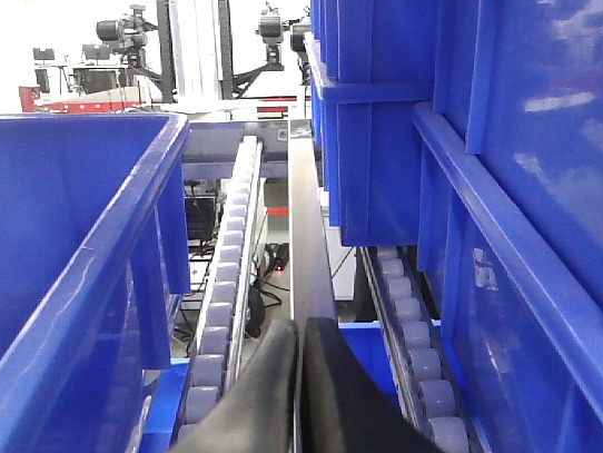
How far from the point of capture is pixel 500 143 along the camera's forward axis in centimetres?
33.5

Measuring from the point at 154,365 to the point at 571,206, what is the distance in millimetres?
301

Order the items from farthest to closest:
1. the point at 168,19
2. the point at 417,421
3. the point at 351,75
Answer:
the point at 168,19 > the point at 351,75 > the point at 417,421

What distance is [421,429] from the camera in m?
0.400

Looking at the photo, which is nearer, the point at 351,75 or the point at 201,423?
the point at 201,423

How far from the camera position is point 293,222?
2.033 feet

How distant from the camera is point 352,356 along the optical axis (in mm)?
100

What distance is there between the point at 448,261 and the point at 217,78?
208.6 centimetres

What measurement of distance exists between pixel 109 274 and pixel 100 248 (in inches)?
0.68

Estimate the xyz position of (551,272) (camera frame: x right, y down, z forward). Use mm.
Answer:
(110, 20, 245)

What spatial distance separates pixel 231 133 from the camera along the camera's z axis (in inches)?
38.51

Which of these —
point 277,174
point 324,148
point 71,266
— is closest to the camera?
point 71,266

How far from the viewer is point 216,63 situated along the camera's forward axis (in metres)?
2.322

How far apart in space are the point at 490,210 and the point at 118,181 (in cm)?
32.3

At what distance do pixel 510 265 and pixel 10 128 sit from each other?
15.92 inches

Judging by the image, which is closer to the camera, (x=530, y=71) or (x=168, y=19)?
(x=530, y=71)

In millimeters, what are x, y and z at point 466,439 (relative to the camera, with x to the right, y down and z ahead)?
(111, 143, 374)

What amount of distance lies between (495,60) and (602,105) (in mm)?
124

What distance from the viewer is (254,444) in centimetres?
7.1

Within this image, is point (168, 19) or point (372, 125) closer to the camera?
point (372, 125)

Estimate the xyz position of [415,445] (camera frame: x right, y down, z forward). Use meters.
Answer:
(0.014, 0.028, 0.071)

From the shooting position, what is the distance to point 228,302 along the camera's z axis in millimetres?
534

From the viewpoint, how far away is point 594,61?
227 mm
